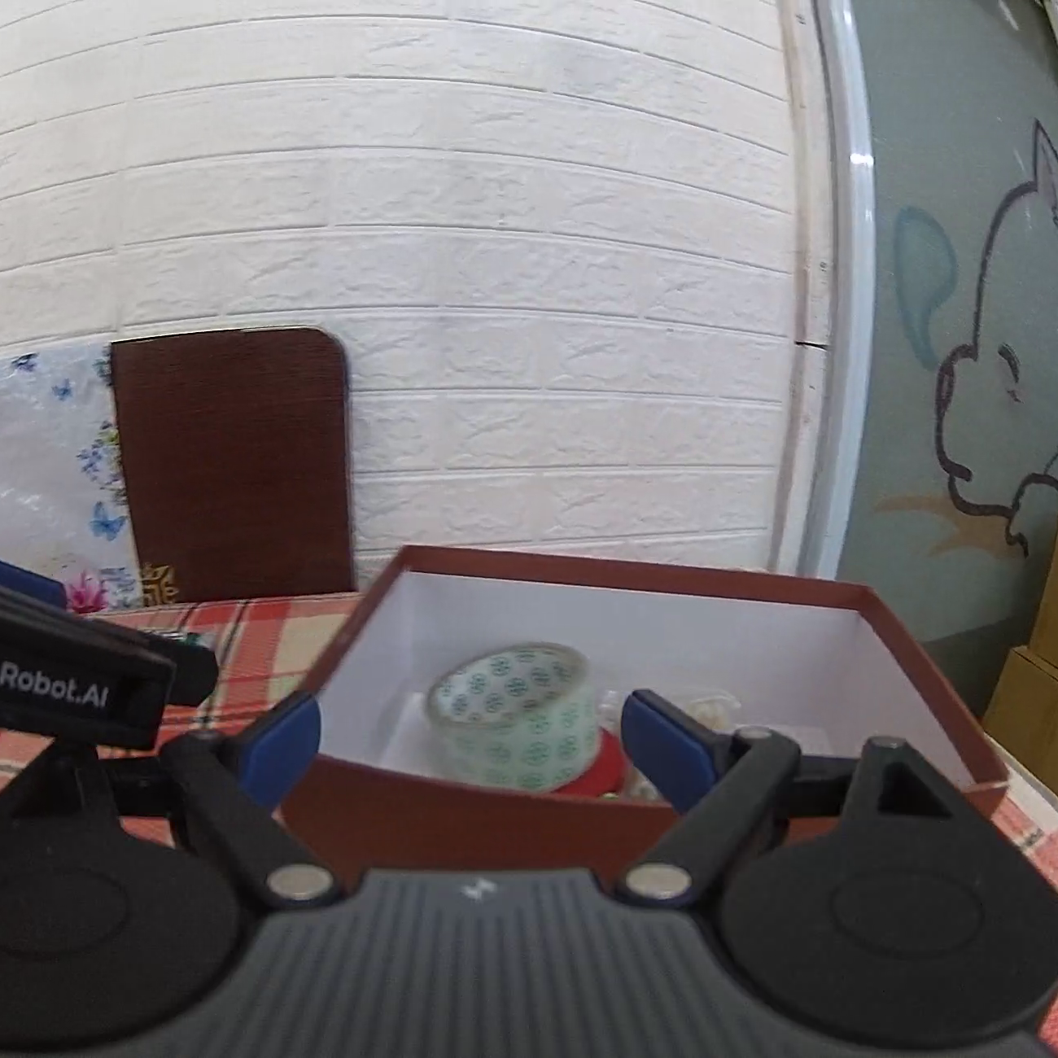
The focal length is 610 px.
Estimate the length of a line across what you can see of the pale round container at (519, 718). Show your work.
Real size ≈ 7.6 cm
Edges: (439, 742), (596, 701)
Apparent size = √((596 - 439)² + (742 - 701)²) = 162 px
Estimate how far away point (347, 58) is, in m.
0.373
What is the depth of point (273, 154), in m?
0.396
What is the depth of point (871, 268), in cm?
50.1
